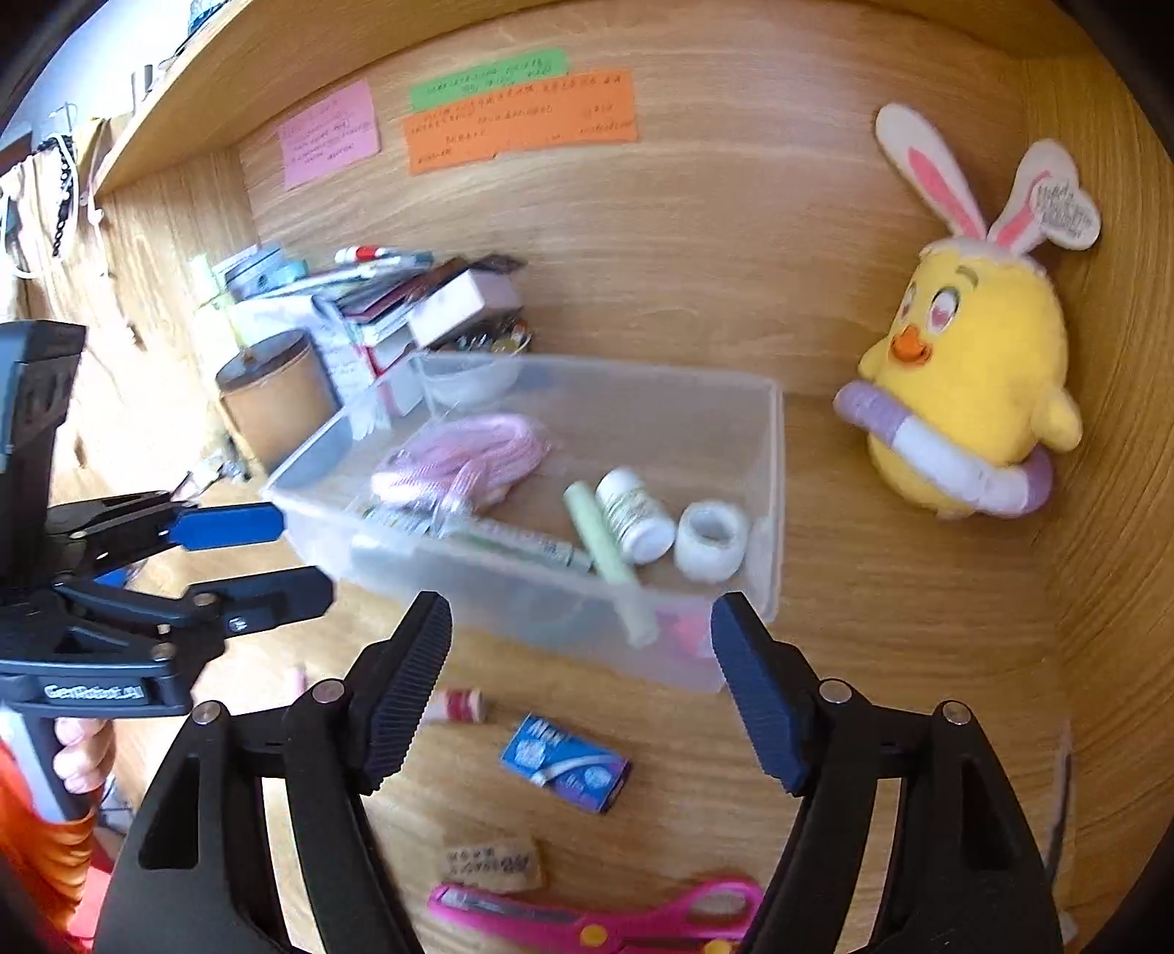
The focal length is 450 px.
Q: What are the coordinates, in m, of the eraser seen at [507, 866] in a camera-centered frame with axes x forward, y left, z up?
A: (0.125, 0.027, -0.144)
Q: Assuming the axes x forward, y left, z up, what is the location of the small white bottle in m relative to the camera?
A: (0.226, -0.032, -0.021)
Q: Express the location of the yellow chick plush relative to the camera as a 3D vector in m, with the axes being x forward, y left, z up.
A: (0.173, -0.203, 0.048)
